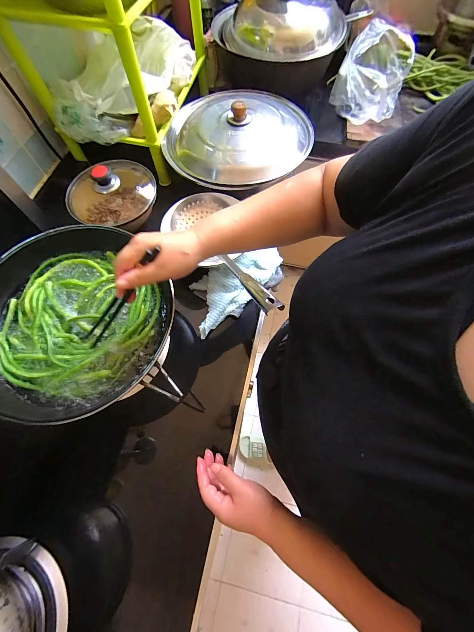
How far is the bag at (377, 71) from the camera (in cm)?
73.1
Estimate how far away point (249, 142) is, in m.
0.574
